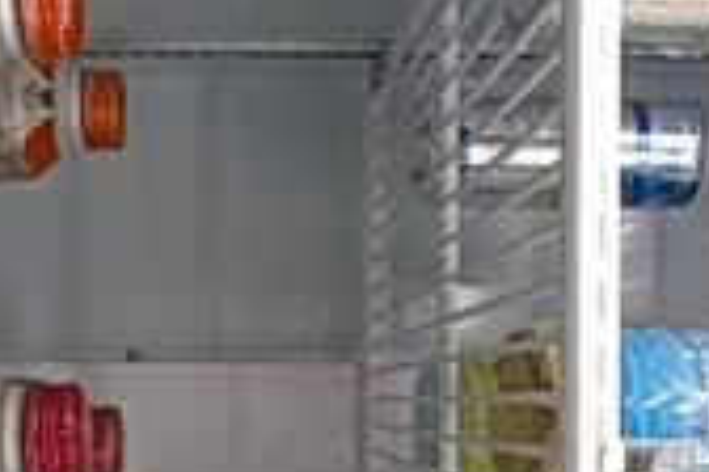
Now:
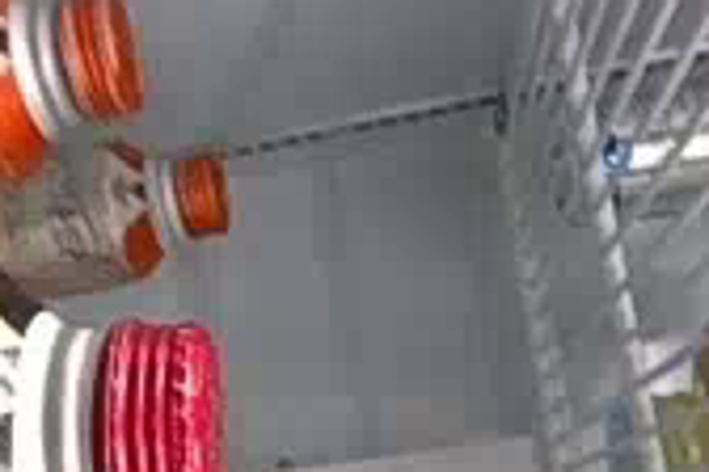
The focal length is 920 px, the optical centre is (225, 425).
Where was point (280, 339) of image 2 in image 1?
[146, 239]
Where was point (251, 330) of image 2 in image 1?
[119, 226]
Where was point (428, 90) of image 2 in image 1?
[318, 35]
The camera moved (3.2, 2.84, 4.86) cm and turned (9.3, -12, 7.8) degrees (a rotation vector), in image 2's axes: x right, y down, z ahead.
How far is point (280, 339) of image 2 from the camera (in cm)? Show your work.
Same point in image 1: (146, 239)
Lens distortion: small
Without the rotation = (146, 239) rotated by (-9.3, 12, -7.8) degrees = (325, 390)
Disparity in y = 390 - 339 = 51 px
Pixels from centre = 390 - 425 = -35 px
Depth = (focal length · move down - pixels from centre · move ahead) / disparity = (920 · 2.84 - (-35) · 4.86) / 51 = (2612.8 - (-170.1)) / 51 = 2782.9 / 51 = 54.6 cm
